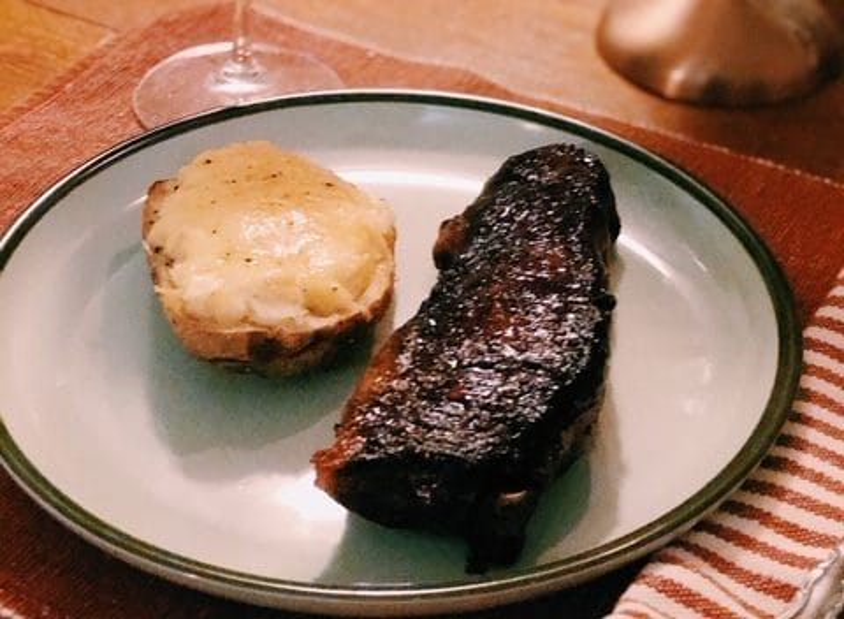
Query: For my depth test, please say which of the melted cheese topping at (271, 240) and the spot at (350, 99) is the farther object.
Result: The spot at (350, 99).
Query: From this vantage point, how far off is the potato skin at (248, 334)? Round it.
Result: Approx. 0.65 metres.
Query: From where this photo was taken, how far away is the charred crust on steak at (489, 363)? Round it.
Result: Approx. 0.61 metres.
